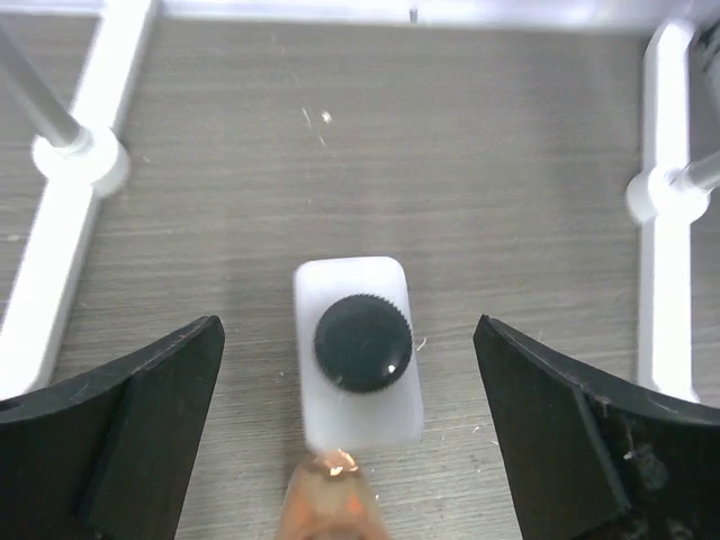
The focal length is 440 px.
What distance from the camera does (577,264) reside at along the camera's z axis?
0.373 m

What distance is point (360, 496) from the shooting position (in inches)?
8.30

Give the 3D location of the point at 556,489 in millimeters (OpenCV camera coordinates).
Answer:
(42, 45, 91)

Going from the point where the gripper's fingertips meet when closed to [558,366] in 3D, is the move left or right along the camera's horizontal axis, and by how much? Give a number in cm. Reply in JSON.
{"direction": "right", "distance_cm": 4.8}

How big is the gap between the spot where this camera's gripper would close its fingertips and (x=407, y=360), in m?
0.024

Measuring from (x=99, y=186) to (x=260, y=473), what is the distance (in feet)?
0.788

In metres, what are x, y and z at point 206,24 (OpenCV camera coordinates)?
(-0.136, -0.232, 0.404)

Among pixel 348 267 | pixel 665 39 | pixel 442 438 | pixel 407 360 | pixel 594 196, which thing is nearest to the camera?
pixel 407 360

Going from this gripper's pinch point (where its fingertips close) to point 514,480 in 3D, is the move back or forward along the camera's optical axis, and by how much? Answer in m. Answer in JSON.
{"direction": "back", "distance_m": 0.034}

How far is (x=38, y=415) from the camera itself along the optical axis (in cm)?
6.9

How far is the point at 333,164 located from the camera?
375 millimetres

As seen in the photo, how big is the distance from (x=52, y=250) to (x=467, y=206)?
31.9 centimetres

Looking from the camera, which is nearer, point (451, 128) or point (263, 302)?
point (263, 302)

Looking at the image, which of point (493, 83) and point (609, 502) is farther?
point (493, 83)

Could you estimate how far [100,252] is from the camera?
1.089 ft

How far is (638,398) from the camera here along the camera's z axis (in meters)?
0.079

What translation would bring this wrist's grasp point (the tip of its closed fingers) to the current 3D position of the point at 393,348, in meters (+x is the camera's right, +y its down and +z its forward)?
(0.016, 0.007, 0.001)

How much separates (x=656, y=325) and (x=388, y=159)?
0.255 m

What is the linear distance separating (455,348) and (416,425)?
0.185 metres

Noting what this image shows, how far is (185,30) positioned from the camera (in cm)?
39.9

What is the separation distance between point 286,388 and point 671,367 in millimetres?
294

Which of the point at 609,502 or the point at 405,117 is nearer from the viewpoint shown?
the point at 609,502

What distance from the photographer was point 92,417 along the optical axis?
7.9 centimetres

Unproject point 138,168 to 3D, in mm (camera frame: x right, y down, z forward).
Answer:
(-174, -86, 355)

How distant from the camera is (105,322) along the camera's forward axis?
12.52 inches

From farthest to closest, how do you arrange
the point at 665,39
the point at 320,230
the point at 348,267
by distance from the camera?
the point at 665,39
the point at 320,230
the point at 348,267

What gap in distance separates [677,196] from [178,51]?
451mm
